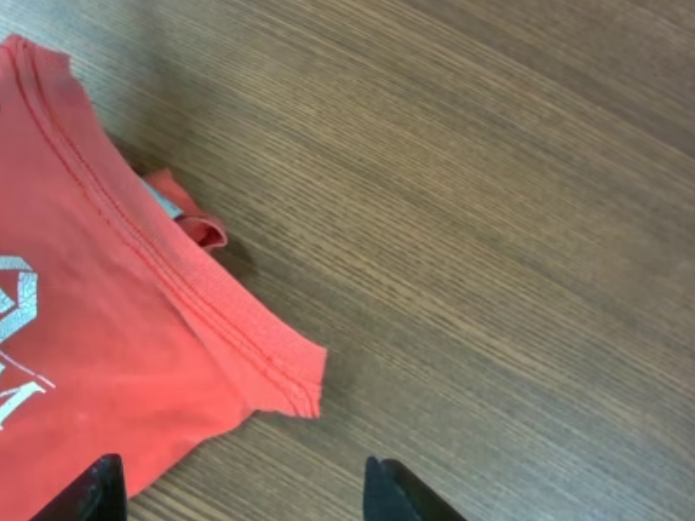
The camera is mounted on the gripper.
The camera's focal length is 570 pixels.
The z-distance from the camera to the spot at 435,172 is 30.7cm.
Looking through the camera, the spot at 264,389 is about 24.2cm away.
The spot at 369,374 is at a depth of 28.1cm.
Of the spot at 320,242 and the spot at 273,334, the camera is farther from the spot at 320,242.
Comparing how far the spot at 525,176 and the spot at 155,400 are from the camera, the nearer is the spot at 155,400.
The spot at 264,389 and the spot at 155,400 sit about 5.3cm from each other.
